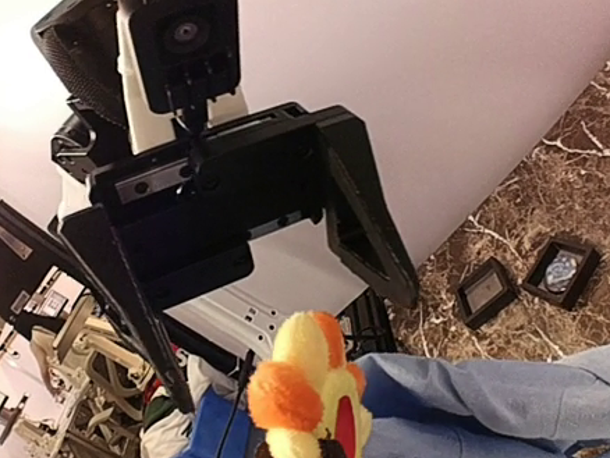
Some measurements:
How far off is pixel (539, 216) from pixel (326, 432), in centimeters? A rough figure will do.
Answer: Just about 55 centimeters.
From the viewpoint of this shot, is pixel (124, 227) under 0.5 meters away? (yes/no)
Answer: yes
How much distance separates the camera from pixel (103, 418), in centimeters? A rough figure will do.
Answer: It's 280 centimeters away.
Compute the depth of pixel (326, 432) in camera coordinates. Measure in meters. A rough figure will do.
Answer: Its depth is about 0.09 meters.
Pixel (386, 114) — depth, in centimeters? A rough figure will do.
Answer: 67 centimeters from the camera.
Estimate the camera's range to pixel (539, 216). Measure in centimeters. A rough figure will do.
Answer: It's roughly 56 centimeters from the lens.
